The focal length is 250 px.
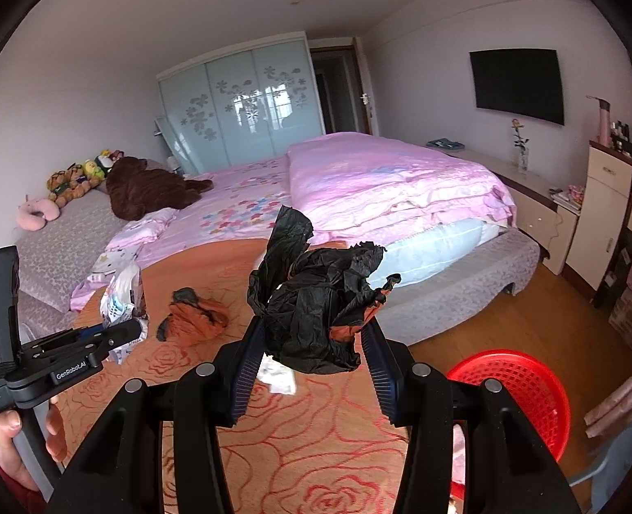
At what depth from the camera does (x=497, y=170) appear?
134.6 cm

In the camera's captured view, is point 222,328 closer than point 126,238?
Yes

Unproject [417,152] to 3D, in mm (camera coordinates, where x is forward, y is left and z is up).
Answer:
(1151, -523, 544)

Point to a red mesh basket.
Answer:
(521, 397)

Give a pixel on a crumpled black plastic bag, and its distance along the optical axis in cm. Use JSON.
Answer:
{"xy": [316, 303], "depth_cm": 10.7}

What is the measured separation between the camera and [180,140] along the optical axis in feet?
9.974

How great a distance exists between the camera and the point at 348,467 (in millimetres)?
155

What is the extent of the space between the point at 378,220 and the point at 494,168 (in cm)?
137.3

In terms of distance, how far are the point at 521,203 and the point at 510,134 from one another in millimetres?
716

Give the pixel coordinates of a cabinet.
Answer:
(602, 213)

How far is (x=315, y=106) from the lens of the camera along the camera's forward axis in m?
3.160

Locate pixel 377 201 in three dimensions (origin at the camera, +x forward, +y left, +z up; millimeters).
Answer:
(732, -186, 168)

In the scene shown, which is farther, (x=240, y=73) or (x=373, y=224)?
(x=240, y=73)

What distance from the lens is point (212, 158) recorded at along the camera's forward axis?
330.1cm

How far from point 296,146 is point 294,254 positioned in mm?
1946

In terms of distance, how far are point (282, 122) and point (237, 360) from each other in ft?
12.260

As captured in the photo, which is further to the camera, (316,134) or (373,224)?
(316,134)

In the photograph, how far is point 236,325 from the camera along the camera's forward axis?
32.0 centimetres

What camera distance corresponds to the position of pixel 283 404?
21.8cm

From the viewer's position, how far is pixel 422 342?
0.896 meters
